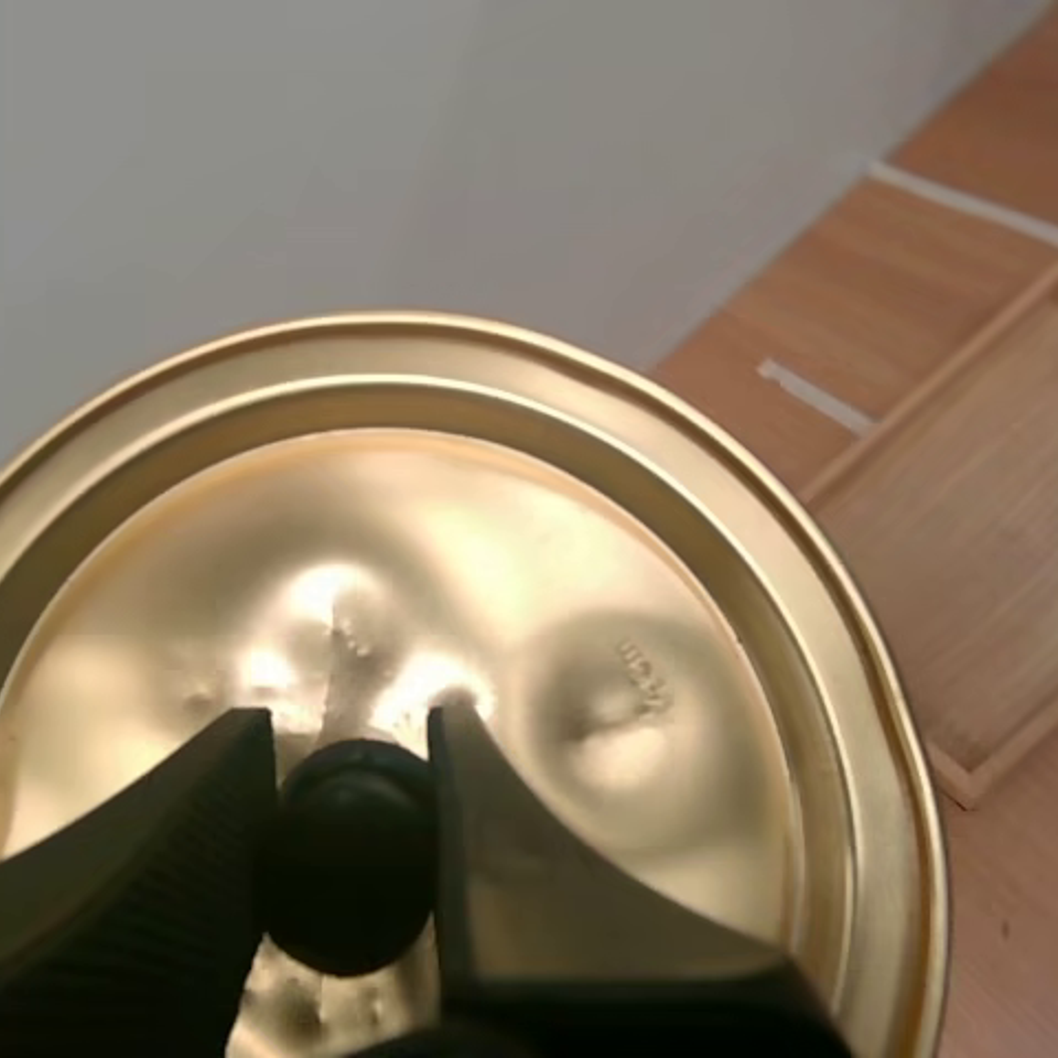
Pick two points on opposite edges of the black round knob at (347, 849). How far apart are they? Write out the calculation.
True size ≈ 3.0 cm
Endpoints: (347, 741), (347, 975)
Size in pixels = 975 - 741 = 234 px
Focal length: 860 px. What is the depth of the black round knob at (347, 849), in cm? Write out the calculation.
Depth = focal length · true size / size in pixels = 860 · 3.0 / 234 = 11.0 cm
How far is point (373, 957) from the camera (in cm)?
11.0
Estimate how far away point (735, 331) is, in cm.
65.8
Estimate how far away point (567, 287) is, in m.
0.456
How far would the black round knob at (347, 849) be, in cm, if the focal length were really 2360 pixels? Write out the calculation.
Depth = focal length · true size / size in pixels = 2360 · 3.0 / 234 = 30.3 cm
